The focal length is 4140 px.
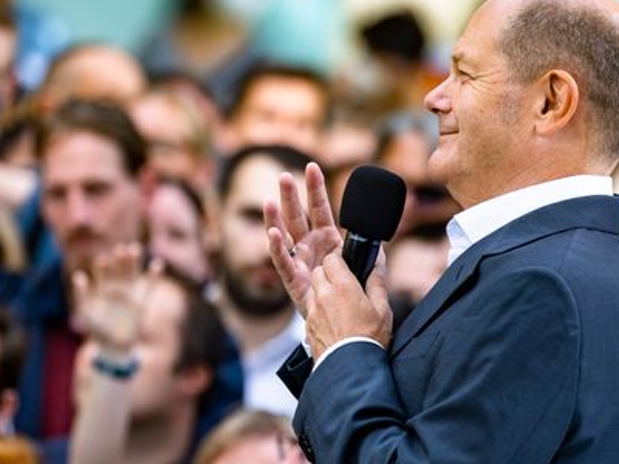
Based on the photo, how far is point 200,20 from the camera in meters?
20.7

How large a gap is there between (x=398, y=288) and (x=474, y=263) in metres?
6.32

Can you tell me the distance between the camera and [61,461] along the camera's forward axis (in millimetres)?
11080

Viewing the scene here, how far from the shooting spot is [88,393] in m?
10.4

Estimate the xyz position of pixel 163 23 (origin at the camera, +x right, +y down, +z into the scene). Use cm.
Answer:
(-75, -106, 2121)

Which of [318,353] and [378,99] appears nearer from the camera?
[318,353]

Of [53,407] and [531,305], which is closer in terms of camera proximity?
[531,305]

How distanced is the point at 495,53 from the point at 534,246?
34 cm

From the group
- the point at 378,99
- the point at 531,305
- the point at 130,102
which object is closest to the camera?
the point at 531,305

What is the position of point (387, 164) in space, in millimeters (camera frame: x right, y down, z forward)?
(286, -246, 15160)

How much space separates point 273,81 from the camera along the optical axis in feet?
54.5

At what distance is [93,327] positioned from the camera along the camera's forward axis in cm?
1037

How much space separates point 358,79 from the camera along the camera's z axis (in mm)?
18485

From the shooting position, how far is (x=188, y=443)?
11494 mm

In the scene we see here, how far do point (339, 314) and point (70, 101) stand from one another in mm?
7501

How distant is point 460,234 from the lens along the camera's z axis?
6.25m

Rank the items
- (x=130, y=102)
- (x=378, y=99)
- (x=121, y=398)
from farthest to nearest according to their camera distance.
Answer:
(x=378, y=99) > (x=130, y=102) > (x=121, y=398)

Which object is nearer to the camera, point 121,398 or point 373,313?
point 373,313

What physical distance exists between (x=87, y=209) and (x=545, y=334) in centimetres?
681

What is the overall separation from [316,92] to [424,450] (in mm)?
10848

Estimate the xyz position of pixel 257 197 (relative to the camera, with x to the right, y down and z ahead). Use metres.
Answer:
(-0.16, -0.11, 12.97)

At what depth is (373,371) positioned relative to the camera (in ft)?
19.6

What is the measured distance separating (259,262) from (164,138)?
2.36 m
